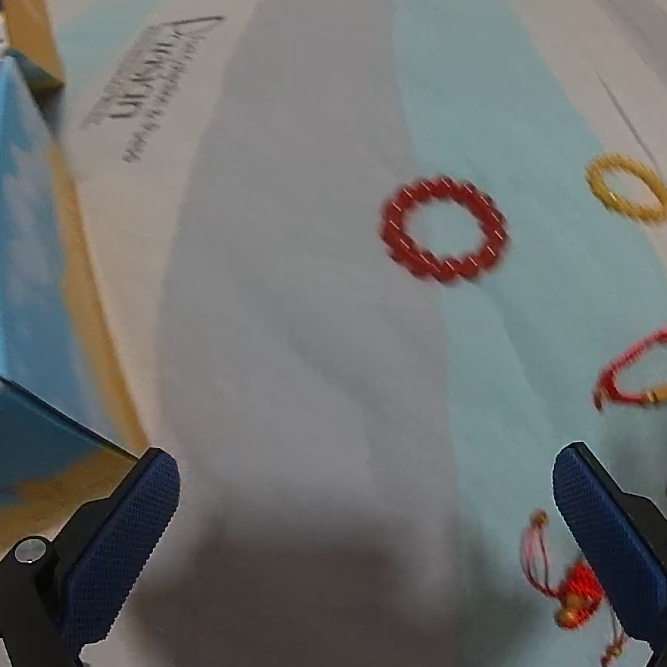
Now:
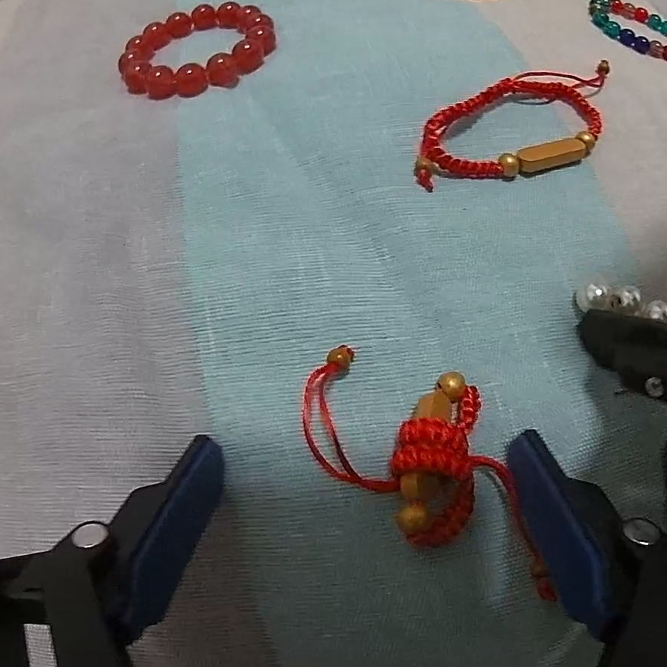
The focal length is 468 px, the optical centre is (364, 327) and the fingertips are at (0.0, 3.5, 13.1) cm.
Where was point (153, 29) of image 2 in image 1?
[406, 193]
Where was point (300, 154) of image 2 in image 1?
[526, 366]
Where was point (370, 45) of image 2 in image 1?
[574, 265]
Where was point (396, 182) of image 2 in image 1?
[583, 402]
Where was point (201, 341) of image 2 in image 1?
[459, 490]
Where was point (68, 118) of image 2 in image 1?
[335, 264]
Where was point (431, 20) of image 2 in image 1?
[615, 244]
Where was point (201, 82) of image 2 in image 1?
[454, 273]
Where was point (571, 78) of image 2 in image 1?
out of view
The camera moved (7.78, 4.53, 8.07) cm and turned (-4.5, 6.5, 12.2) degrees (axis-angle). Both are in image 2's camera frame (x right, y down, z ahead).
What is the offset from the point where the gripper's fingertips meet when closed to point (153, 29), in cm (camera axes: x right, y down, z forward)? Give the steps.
Same point in image 1: (406, 193)
Lens distortion: too large to triangulate
Depth by eye ≈ 17.5 cm
Right of the camera ≈ -10.2 cm
Down from the camera ≈ -14.4 cm
Offset = (right, down, depth) − fingertips = (-10.2, -14.4, 17.5) − (0.0, 3.5, 13.1) = (-10.2, -17.9, 4.4) cm
Between the fingers? no
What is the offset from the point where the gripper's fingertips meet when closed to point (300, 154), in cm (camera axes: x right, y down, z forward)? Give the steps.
Same point in image 1: (526, 366)
Lens distortion: too large to triangulate
Depth by eye ≈ 14.9 cm
Right of the camera ≈ -2.2 cm
Down from the camera ≈ -5.8 cm
Offset = (right, down, depth) − fingertips = (-2.2, -5.8, 14.9) − (0.0, 3.5, 13.1) = (-2.2, -9.3, 1.8) cm
Between the fingers? no
